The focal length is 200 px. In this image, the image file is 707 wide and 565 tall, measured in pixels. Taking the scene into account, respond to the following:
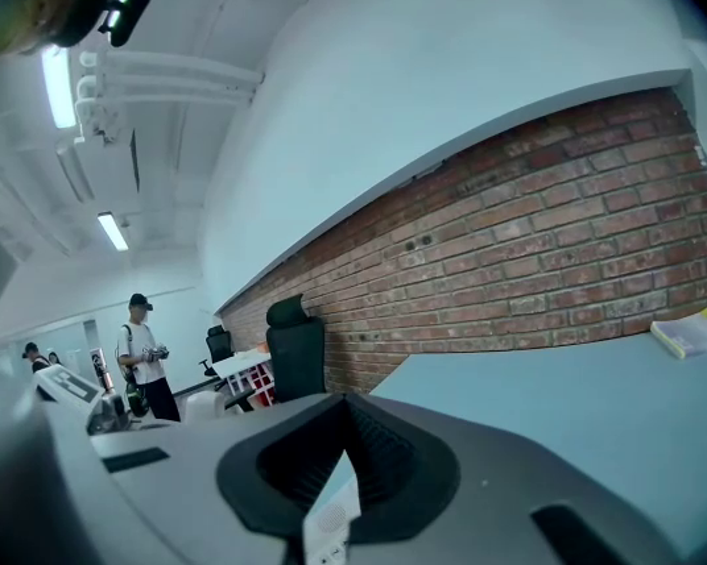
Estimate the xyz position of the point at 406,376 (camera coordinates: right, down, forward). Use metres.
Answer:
(0.186, 0.321, 0.629)

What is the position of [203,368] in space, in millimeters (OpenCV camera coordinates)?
(-2981, 1655, 3164)

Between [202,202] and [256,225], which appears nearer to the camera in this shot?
[256,225]

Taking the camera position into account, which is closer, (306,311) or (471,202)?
(471,202)

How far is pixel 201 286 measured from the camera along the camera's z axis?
3.605m

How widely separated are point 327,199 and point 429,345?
0.738 meters

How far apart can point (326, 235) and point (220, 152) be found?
205.8 centimetres

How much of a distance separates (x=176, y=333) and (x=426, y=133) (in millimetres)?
4717

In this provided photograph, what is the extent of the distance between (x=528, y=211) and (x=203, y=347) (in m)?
4.742

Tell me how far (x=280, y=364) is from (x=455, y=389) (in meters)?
1.019

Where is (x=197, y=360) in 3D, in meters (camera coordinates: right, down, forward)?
(-3.099, 1.489, 3.137)

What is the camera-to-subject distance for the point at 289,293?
4.681ft

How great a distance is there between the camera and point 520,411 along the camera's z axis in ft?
0.958

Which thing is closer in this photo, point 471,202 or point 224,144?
point 471,202

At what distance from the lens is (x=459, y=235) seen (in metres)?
0.618

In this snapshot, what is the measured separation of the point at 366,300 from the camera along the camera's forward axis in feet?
3.088

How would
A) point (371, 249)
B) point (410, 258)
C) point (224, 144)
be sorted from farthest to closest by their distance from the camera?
1. point (224, 144)
2. point (371, 249)
3. point (410, 258)

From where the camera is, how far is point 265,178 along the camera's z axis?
45.62 inches

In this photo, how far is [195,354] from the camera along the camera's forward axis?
3.153 metres

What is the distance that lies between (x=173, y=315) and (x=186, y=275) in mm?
873

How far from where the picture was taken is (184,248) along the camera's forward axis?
355.2 cm

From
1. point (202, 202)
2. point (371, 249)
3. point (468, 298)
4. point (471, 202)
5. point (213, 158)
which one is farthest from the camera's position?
point (202, 202)

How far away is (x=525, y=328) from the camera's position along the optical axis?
1.656ft
